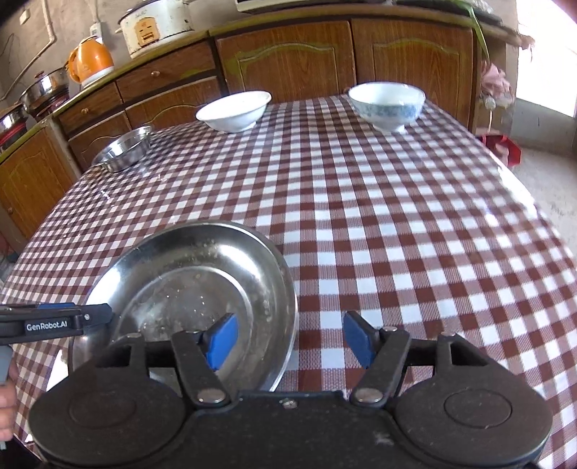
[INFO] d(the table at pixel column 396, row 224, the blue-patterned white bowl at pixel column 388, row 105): 0.210 m
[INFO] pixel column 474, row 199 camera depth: 0.251 m
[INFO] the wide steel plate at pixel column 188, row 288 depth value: 0.230 m
